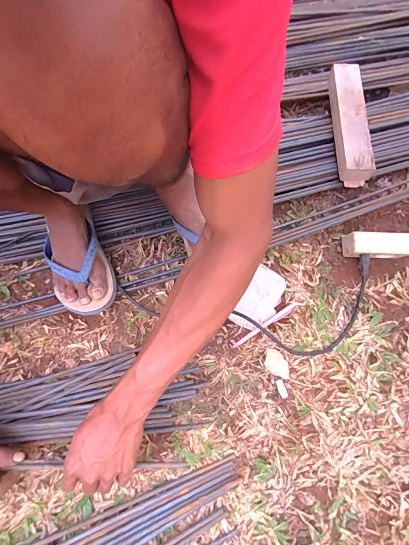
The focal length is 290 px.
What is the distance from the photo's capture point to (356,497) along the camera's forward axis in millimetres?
468

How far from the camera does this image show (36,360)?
0.52 metres

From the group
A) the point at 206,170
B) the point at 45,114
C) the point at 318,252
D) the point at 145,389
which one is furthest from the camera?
the point at 318,252

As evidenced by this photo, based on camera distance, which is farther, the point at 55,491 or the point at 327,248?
the point at 327,248

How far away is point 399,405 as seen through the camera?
508mm

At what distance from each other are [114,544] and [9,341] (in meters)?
0.36

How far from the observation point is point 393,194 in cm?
63.2

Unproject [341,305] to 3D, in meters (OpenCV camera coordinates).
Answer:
(0.256, 0.061, 0.548)

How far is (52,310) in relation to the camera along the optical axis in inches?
21.31

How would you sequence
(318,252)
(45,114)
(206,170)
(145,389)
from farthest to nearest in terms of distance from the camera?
(318,252), (145,389), (206,170), (45,114)

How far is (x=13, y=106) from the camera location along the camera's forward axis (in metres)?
0.13

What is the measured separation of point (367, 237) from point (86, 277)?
1.679ft

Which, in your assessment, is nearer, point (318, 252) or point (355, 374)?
point (355, 374)

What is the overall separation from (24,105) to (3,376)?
521 millimetres

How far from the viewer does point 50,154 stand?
0.15 meters

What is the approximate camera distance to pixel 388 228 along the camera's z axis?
2.030 feet

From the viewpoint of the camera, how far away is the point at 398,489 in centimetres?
47.8

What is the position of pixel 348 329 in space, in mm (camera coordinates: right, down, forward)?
(262, 103, 533)

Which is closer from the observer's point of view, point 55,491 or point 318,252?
point 55,491

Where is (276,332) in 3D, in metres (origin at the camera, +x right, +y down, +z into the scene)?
(0.130, 0.109, 0.533)

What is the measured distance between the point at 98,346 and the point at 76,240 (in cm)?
19.1

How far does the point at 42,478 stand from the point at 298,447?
404 mm

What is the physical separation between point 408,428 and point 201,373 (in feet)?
1.20
